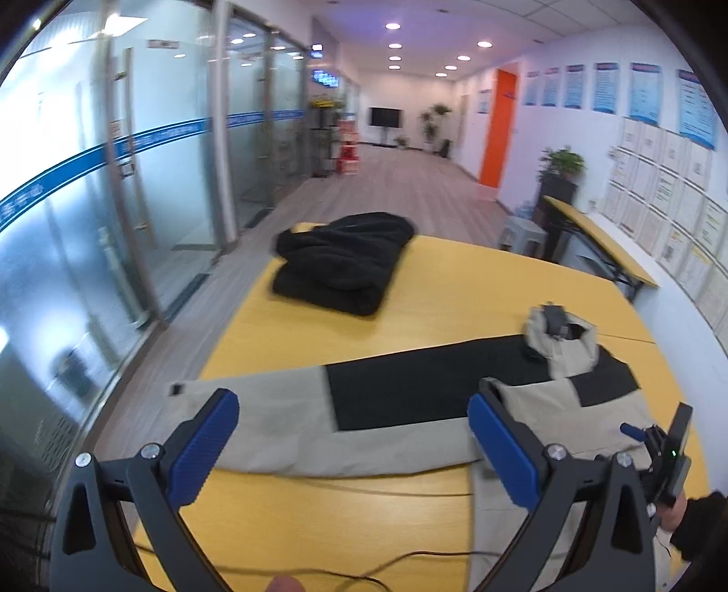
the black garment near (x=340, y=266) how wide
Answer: about 276 mm
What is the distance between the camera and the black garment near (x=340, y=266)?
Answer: about 574 mm
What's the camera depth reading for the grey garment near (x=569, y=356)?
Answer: about 497 mm
